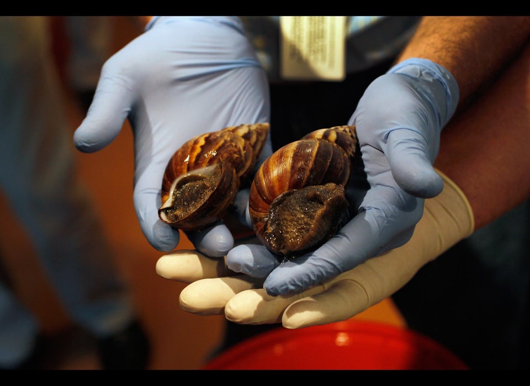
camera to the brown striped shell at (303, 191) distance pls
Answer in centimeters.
42.5
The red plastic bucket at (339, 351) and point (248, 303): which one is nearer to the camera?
point (248, 303)
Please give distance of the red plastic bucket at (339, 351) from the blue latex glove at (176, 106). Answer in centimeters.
27.9
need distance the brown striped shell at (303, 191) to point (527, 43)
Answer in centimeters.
28.0
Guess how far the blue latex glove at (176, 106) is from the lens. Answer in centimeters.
50.7
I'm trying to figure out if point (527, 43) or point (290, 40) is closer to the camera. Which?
point (290, 40)
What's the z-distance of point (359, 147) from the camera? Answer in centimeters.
45.2
